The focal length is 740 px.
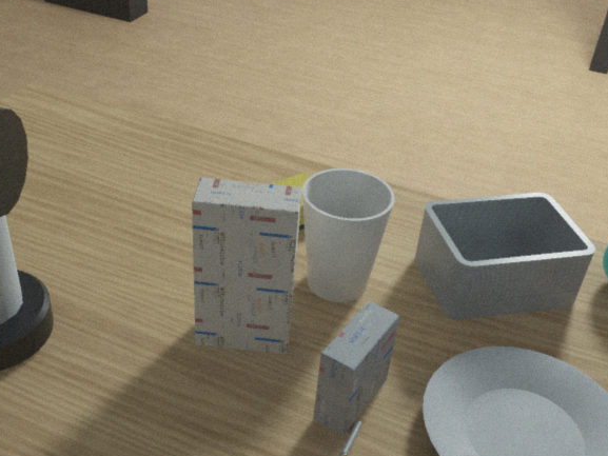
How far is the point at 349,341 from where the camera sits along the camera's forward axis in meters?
0.586

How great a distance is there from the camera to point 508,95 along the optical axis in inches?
101.34

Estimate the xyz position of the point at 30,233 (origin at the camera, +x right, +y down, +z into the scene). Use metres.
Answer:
(-0.295, 0.006, 0.795)

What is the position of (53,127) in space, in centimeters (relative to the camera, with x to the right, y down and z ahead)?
(-33.1, -13.2, 97.6)

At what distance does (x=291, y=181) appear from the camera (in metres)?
0.851

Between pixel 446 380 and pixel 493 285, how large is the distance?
0.118m

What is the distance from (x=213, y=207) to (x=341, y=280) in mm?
184

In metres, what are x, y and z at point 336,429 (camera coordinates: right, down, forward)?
(0.027, 0.166, 0.610)

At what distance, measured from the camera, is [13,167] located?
1.892ft

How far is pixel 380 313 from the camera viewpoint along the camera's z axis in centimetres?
61.5

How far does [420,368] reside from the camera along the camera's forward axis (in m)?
0.678

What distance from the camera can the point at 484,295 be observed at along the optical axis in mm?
719

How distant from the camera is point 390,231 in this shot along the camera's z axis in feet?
2.769

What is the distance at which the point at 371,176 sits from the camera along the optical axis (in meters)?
0.727

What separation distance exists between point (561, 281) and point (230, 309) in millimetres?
329

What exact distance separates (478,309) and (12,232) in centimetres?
49.6
